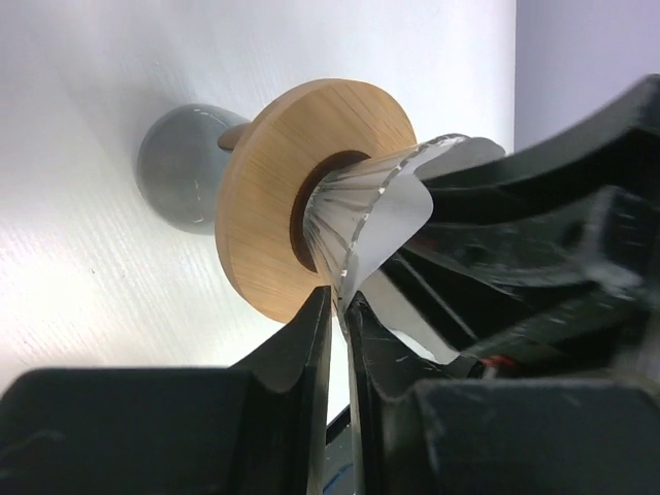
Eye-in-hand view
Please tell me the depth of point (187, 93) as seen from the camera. Depth: 27.0 centimeters.
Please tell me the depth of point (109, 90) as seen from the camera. Depth: 23.9 centimeters.
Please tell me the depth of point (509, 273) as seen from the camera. Depth: 10.5 centimeters.
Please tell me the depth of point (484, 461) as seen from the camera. Depth: 2.9 centimeters.
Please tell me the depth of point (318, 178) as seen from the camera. Depth: 17.8 centimeters.
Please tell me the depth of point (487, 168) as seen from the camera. Depth: 14.1 centimeters.
